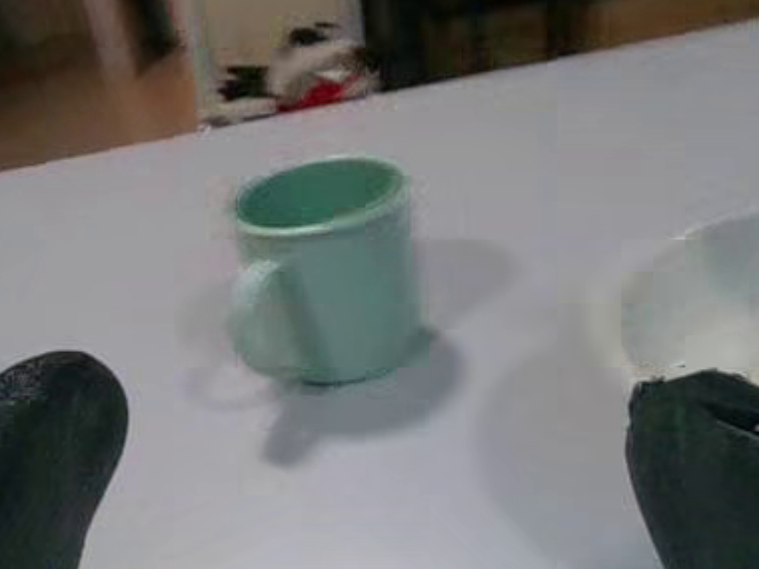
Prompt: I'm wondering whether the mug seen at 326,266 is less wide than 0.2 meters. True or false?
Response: True

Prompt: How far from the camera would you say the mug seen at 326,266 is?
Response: 321 millimeters

